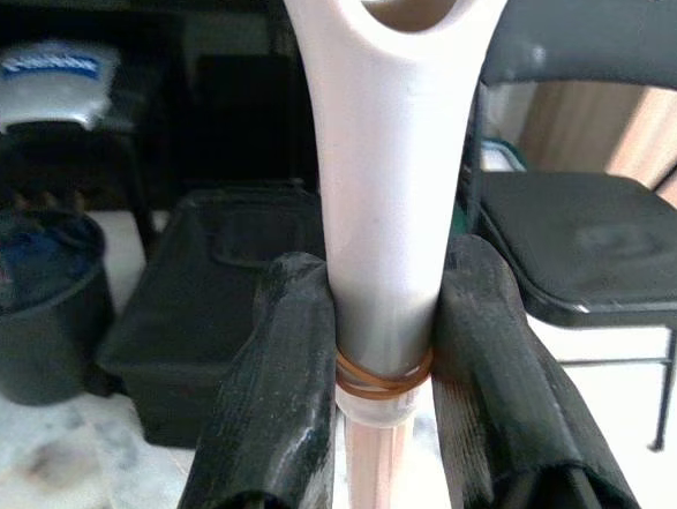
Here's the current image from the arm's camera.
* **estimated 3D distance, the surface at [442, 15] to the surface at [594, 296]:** 64.8 cm
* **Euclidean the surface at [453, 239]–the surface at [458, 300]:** 2.1 cm
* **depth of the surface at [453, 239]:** 9.6 cm
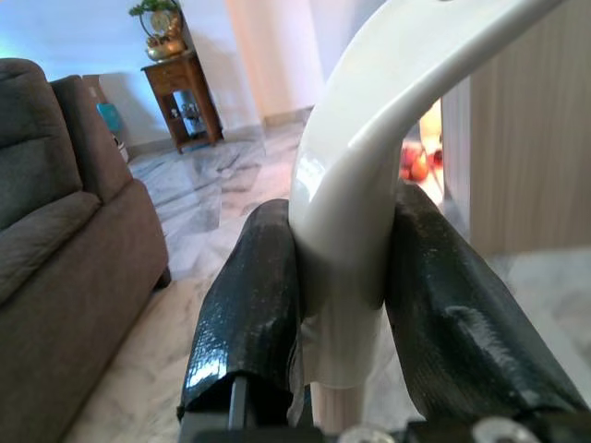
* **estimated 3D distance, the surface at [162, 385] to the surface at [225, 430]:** 118.8 cm
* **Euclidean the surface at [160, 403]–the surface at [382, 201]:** 121.1 cm
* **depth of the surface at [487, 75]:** 92.5 cm
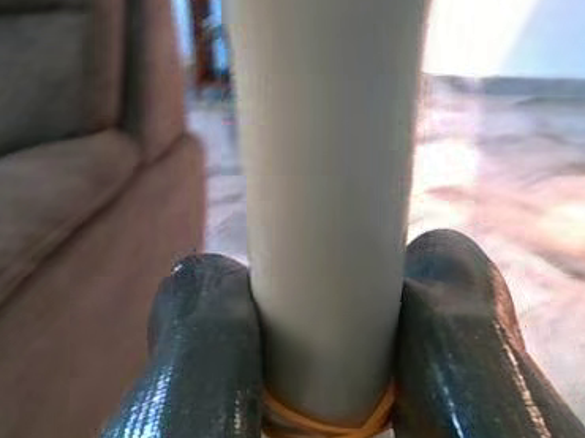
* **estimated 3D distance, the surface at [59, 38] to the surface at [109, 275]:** 33.9 cm
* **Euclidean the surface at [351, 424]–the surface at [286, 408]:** 0.9 cm
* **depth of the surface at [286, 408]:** 8.9 cm
